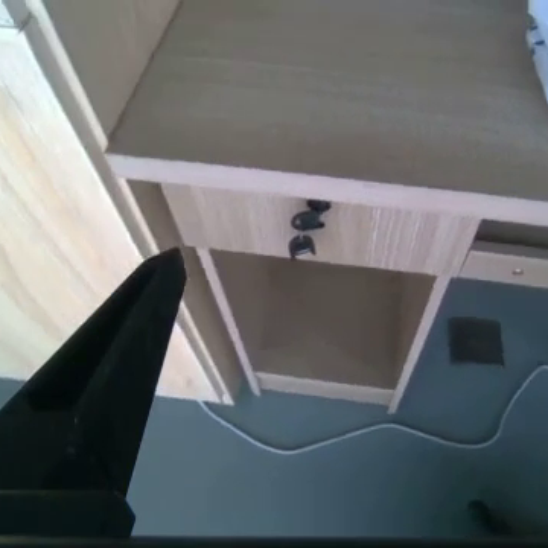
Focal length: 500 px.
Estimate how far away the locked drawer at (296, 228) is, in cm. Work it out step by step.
Actual size ~ 28.4 cm
Opposite edges: (174, 215), (467, 247)
Size in pixels = sqrt((467 - 174)**2 + (247 - 215)**2) = 295 px
Distance = focal length * actual size / size in pixels = 500 * 28.4 / 295 = 48.1 cm
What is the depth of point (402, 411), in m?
1.002
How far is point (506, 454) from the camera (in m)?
0.973
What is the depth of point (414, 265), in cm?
50.9
